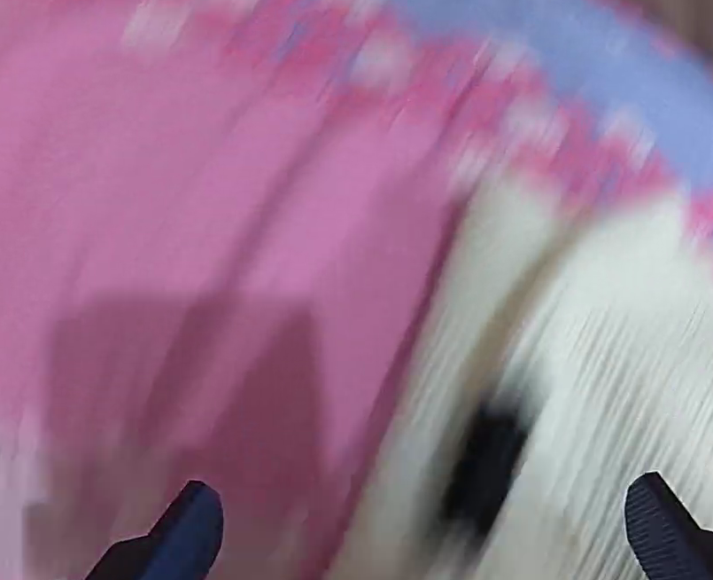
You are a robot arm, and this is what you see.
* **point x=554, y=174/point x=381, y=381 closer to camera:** point x=381, y=381
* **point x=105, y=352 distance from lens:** 7.6 inches
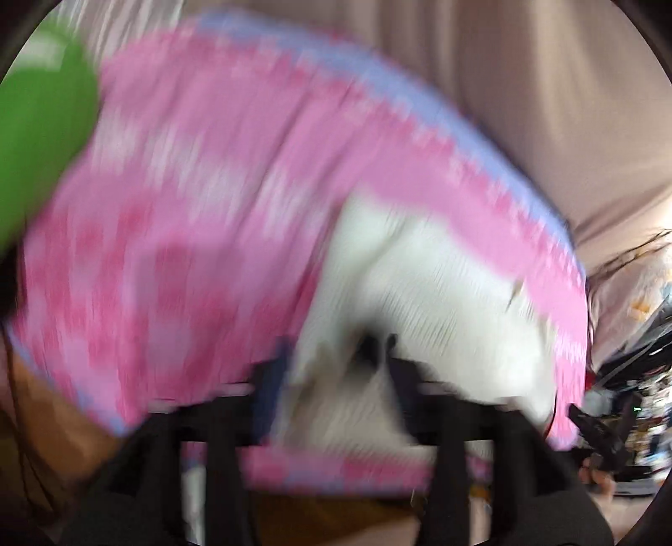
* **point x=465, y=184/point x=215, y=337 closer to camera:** point x=215, y=337
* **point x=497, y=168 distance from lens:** 20.0 inches
